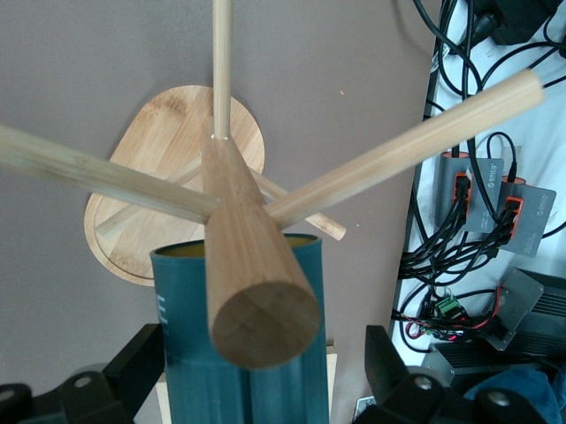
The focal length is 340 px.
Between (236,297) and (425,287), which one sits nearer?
(236,297)

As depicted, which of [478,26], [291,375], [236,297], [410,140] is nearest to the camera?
[236,297]

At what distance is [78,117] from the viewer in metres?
0.302

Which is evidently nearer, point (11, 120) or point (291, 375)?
point (291, 375)

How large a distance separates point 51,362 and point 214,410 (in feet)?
1.241

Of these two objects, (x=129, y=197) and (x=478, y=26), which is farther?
(x=478, y=26)

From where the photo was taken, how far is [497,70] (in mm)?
390

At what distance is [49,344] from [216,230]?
39.9 cm

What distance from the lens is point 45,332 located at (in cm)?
37.5

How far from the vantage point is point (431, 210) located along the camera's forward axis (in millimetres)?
440

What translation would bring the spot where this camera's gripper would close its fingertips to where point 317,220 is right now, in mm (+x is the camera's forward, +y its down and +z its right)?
(51, -59, 30)

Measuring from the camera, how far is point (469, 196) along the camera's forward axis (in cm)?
39.9

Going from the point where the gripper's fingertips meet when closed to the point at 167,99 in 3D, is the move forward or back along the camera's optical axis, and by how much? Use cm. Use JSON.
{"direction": "forward", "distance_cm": 14.0}

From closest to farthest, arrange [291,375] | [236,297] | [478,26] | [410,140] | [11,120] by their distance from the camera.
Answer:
[236,297] < [410,140] < [291,375] < [11,120] < [478,26]

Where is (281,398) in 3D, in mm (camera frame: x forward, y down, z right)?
(114, 61, -1)

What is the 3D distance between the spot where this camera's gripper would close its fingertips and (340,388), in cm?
42.2

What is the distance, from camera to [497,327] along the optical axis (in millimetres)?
517

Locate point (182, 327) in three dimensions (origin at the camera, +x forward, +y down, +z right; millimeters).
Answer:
(126, 41, -38)

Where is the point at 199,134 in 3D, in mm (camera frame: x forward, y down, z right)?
(323, -77, -81)

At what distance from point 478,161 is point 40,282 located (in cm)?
48.9

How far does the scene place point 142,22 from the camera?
0.286 m

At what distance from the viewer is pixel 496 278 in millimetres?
522

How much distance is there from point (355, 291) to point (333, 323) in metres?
0.056

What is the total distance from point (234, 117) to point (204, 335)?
0.245 metres

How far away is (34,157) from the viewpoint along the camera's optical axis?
0.081 metres

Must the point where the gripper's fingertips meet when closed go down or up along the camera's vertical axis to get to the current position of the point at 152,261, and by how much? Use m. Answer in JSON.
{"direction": "up", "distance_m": 0.044}

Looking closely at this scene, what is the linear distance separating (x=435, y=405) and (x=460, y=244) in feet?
1.314
